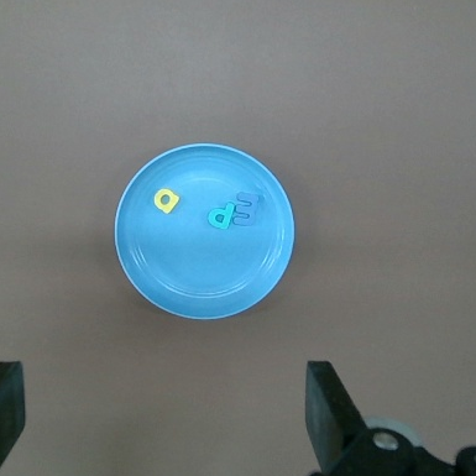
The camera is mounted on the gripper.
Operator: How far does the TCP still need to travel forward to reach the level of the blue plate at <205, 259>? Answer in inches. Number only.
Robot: 15.2
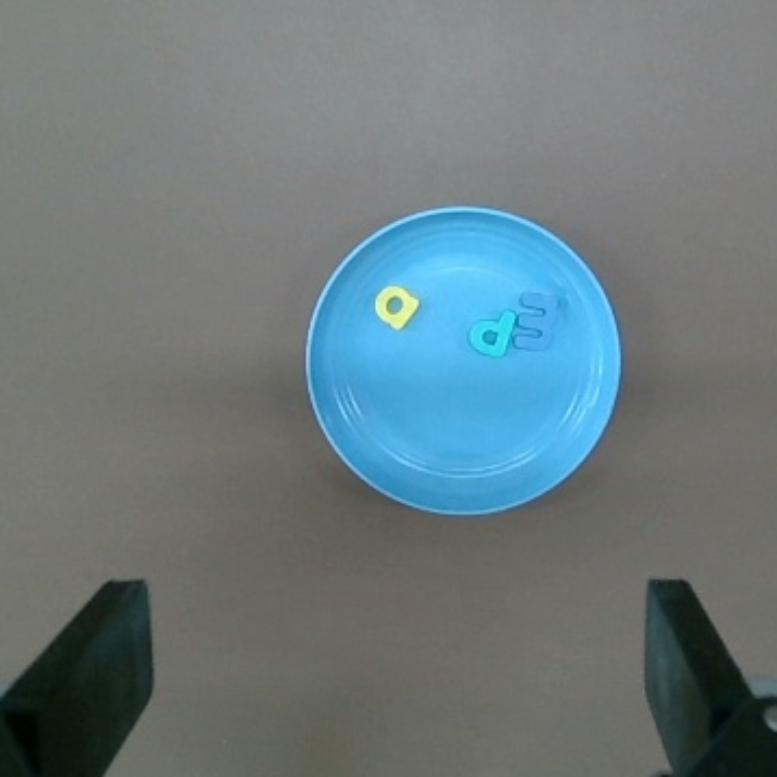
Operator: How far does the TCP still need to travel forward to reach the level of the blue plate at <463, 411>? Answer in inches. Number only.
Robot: 15.2
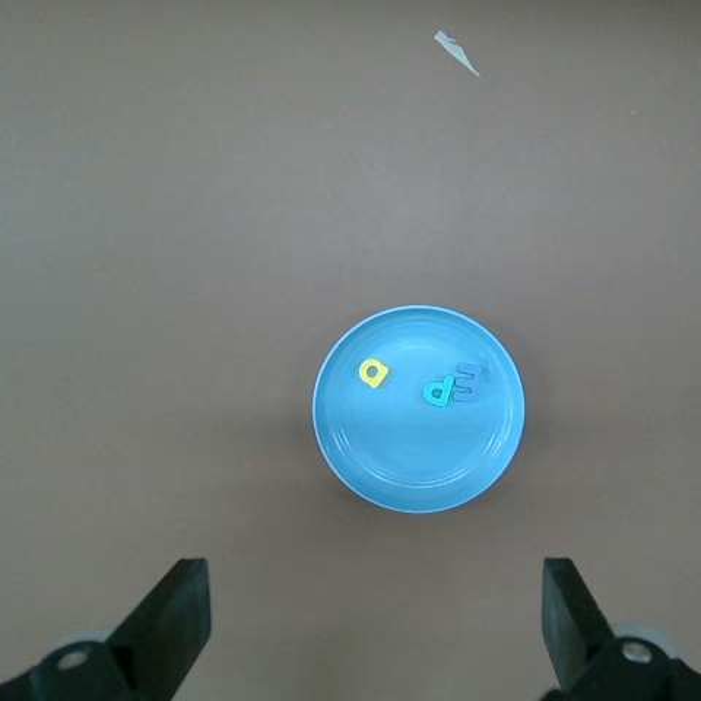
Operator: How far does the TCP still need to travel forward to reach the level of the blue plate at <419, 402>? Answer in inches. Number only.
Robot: 15.1
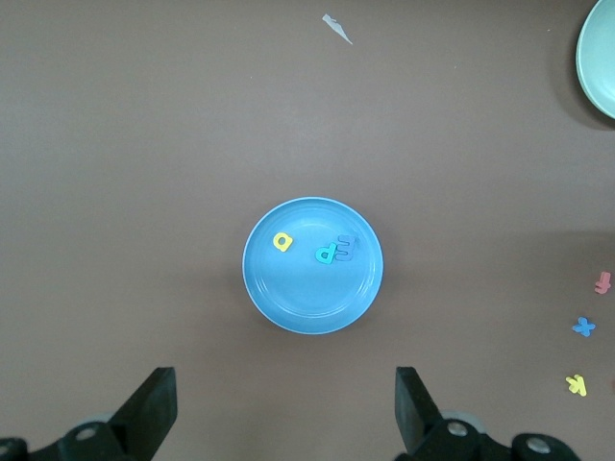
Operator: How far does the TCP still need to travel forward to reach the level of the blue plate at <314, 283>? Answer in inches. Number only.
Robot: 15.0
